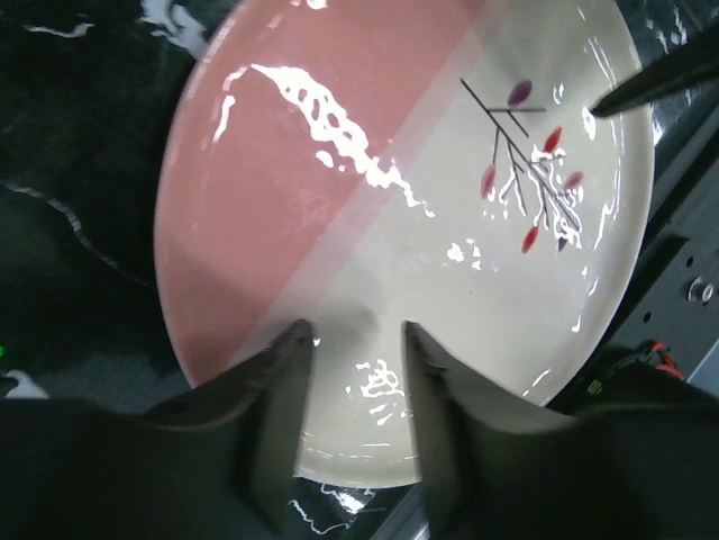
[request] What's farther from the viewpoint: the point at (510, 173) or the point at (436, 407)?
[A] the point at (436, 407)
[B] the point at (510, 173)
[reply] [B]
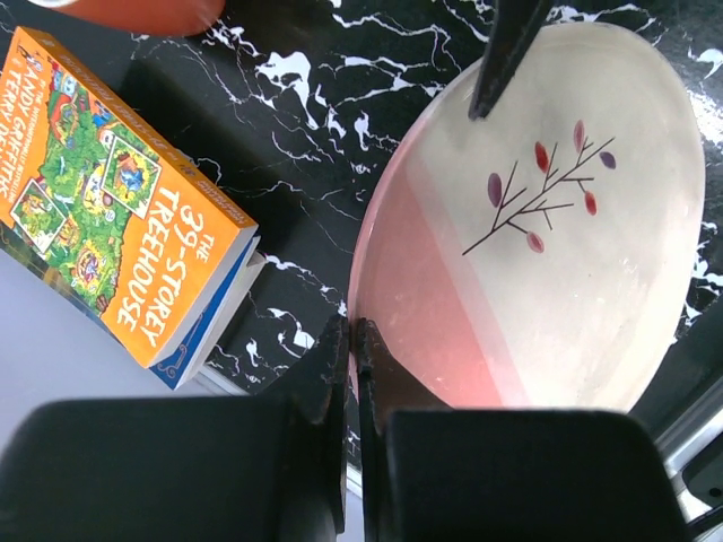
[request] What's farther from the viewpoint: the point at (139, 308) or the point at (479, 366)?
[A] the point at (479, 366)
[B] the point at (139, 308)
[reply] [B]
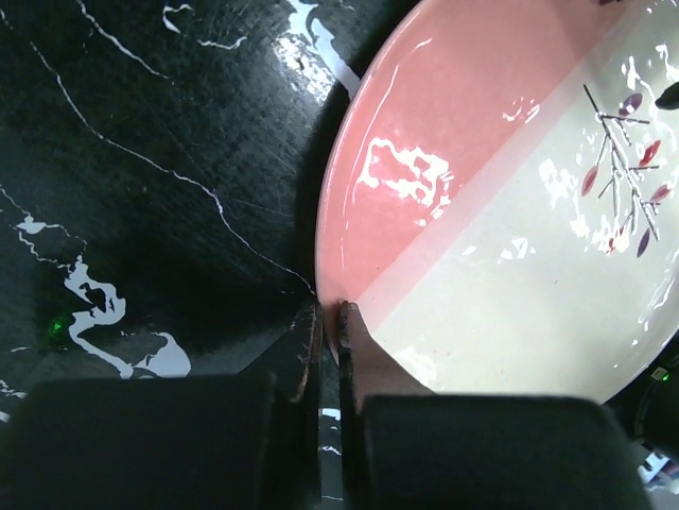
[request] What's farther from the viewpoint: the point at (624, 252) or the point at (96, 309)?
[A] the point at (96, 309)
[B] the point at (624, 252)
[reply] [B]
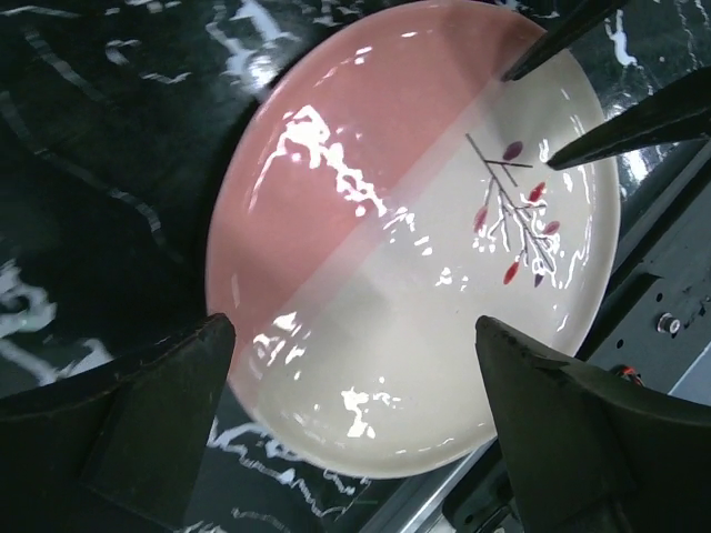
[request] What's farther from the viewpoint: the point at (497, 245) or the point at (463, 489)?
[A] the point at (463, 489)
[B] the point at (497, 245)
[reply] [A]
